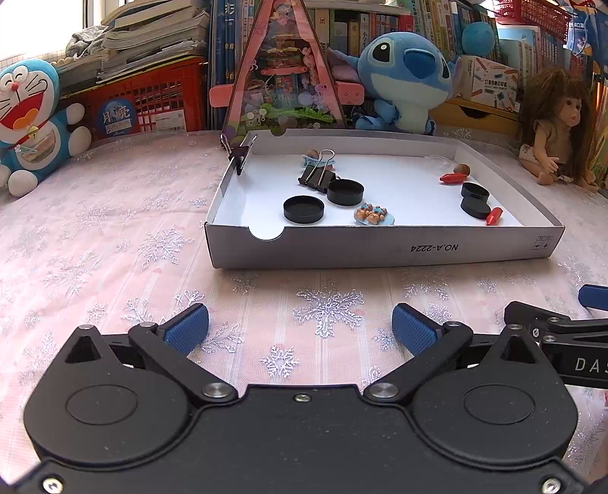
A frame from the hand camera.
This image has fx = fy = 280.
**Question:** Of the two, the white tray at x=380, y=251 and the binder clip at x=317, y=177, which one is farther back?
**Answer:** binder clip

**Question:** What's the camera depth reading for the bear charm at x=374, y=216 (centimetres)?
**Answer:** 21.2

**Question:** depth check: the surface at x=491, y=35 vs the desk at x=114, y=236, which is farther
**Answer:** surface at x=491, y=35

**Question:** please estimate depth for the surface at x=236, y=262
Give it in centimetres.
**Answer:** 17.8

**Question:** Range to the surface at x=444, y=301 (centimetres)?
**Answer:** 16.1

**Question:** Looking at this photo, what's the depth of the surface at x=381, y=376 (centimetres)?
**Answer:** 12.4

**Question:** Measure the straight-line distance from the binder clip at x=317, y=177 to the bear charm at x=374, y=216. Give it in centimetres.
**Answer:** 8.0

